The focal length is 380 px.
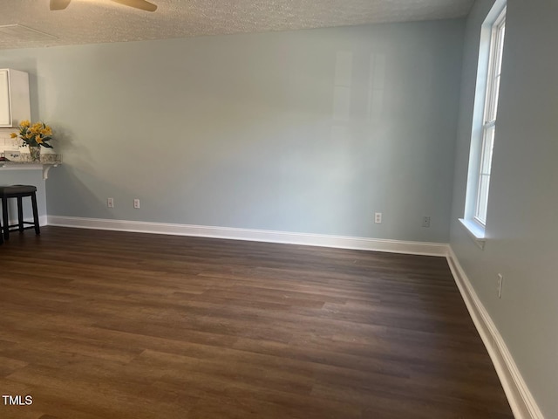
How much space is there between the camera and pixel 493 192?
2.27 metres

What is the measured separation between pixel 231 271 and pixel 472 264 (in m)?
1.97

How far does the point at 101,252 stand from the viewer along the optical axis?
4.05m

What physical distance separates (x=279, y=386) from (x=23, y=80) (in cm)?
556

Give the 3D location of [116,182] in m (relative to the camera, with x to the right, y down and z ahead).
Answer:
(-2.21, -0.36, 5.15)

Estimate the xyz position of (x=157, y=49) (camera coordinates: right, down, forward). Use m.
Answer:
(-1.52, -2.01, 4.75)

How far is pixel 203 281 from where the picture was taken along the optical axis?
3.17m

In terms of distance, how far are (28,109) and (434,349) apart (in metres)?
5.84

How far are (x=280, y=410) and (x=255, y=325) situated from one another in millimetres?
807

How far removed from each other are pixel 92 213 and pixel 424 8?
15.6 feet

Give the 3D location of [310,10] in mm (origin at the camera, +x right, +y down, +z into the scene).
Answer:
(308, -1930, 3672)

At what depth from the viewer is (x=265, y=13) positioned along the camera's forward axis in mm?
3766

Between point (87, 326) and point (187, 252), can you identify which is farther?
point (187, 252)

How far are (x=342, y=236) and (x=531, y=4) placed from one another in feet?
9.67

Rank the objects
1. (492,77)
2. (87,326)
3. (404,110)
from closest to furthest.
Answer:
1. (87,326)
2. (492,77)
3. (404,110)

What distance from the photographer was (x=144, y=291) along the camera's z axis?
2932 millimetres

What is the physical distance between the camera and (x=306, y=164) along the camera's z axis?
4.43 metres

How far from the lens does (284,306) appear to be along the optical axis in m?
2.65

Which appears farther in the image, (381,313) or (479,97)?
(479,97)

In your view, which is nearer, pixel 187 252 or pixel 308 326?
pixel 308 326

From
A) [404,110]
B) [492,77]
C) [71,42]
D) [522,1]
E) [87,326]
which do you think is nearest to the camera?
[522,1]

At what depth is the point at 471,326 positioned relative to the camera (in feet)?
7.77

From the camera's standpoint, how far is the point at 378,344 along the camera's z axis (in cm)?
214
